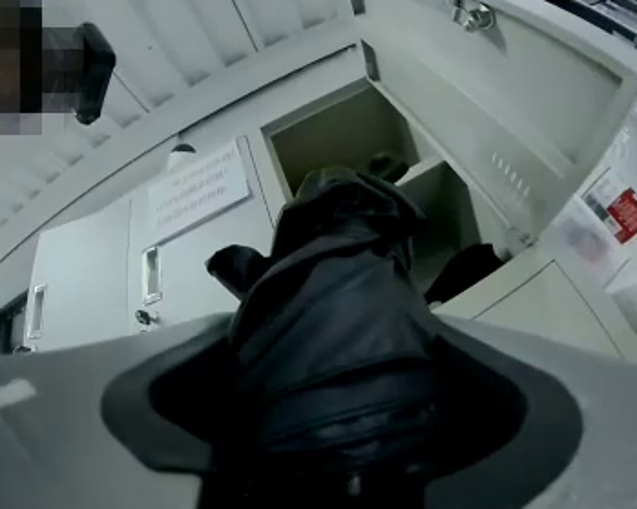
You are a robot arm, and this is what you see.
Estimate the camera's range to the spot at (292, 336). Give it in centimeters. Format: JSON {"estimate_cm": 9}
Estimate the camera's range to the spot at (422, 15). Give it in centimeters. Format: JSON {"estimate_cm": 21}
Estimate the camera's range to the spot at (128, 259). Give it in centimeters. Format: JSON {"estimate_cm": 45}
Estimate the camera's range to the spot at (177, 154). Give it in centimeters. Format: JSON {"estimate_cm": 56}
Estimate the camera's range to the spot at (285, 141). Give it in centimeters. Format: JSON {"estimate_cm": 52}
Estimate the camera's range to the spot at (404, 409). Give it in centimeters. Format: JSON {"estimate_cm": 8}
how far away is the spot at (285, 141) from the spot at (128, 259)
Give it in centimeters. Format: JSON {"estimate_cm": 37}
